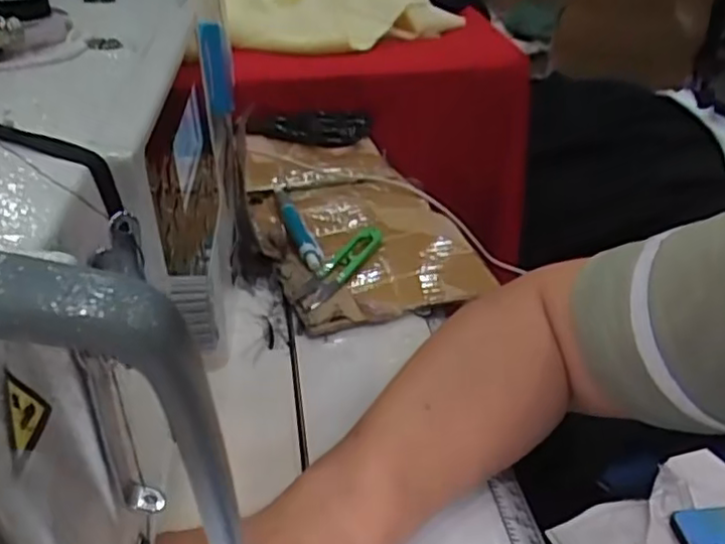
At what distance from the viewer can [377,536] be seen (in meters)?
0.276

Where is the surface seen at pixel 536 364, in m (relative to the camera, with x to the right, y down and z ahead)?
(0.088, 0.047, 0.341)

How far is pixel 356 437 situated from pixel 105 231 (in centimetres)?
21.2

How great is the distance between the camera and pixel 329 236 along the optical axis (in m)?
0.539

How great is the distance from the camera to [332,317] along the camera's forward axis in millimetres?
446

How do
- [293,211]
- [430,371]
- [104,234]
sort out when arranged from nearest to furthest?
[104,234] → [430,371] → [293,211]

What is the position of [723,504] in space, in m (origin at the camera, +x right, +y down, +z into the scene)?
(0.360, 0.232, 0.682)

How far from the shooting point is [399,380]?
35.1 centimetres

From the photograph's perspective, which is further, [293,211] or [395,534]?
[293,211]

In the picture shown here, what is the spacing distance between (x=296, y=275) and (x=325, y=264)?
0.078ft

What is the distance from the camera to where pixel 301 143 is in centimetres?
65.4

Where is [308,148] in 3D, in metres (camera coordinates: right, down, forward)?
(-0.052, -0.118, 0.640)

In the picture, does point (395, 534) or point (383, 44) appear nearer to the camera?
point (395, 534)

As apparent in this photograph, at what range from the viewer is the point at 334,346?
1.442ft

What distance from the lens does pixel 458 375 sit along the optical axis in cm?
34.3

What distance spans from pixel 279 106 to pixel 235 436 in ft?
1.332

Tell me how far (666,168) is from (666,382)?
0.876 m

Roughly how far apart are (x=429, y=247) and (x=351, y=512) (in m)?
0.279

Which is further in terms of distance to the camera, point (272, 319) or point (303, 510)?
point (272, 319)

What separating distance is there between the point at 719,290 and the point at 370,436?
16.3 cm

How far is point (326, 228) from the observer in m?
0.548

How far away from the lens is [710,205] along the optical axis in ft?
3.673

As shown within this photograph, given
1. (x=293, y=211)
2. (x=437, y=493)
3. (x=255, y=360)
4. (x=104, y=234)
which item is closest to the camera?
(x=104, y=234)
